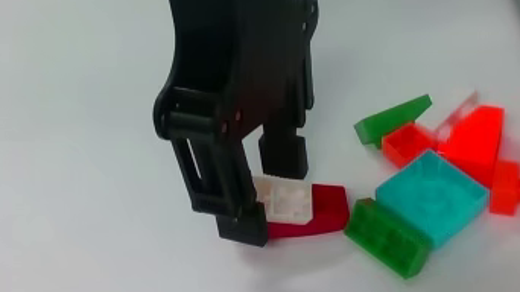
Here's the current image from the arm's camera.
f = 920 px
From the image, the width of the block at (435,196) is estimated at 3.3cm.
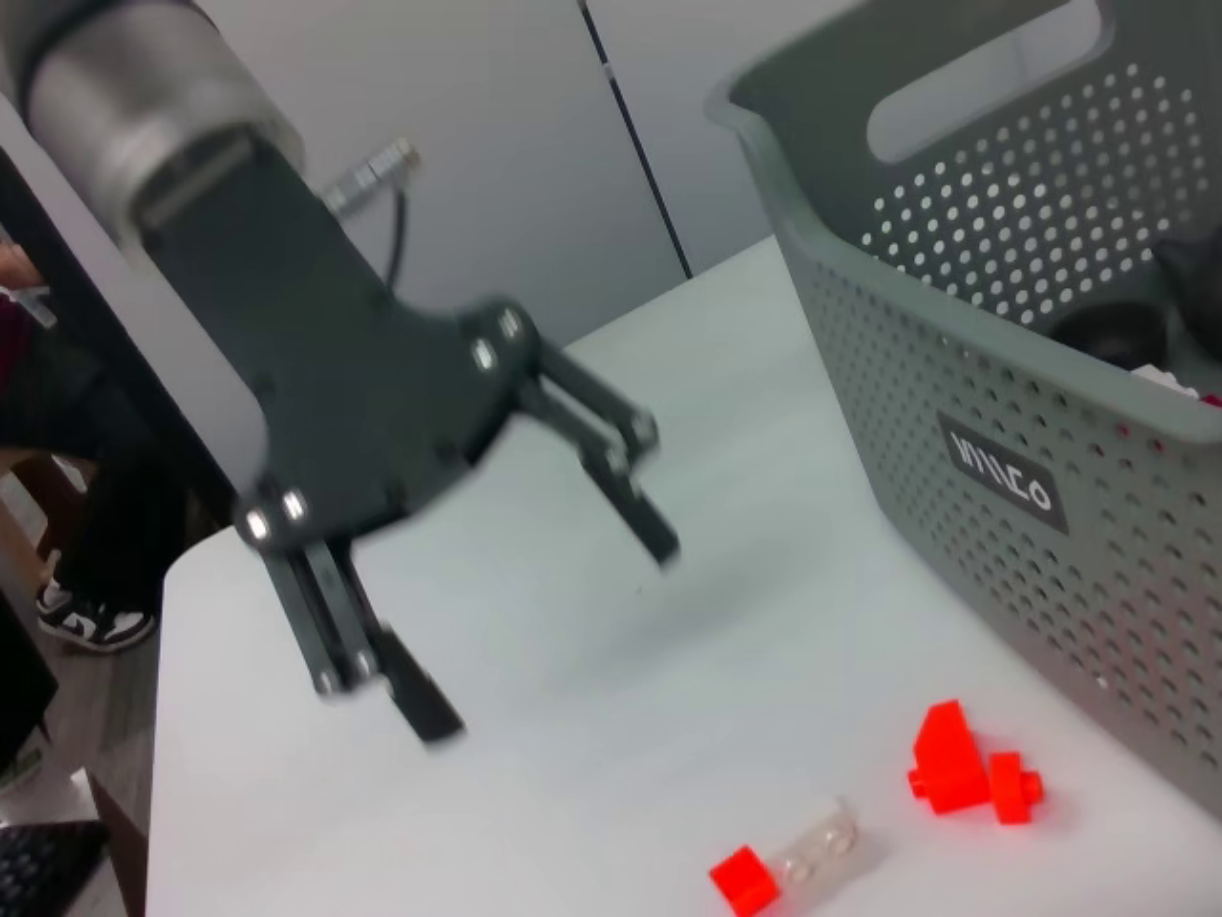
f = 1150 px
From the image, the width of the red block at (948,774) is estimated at 2.2cm.
